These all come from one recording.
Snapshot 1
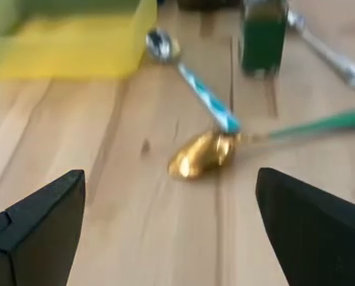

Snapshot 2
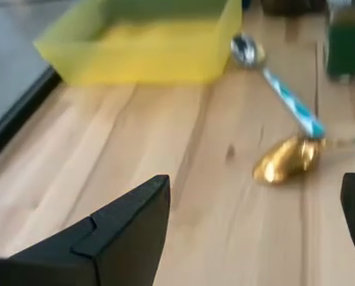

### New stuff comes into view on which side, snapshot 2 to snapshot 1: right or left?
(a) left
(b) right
b

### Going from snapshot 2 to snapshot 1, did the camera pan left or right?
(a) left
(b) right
b

